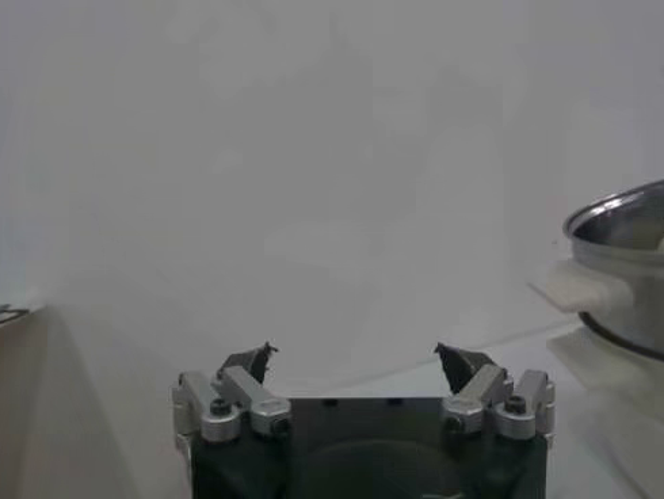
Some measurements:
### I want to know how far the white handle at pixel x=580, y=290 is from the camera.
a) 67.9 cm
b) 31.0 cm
b)

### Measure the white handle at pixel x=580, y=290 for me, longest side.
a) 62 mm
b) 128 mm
a)

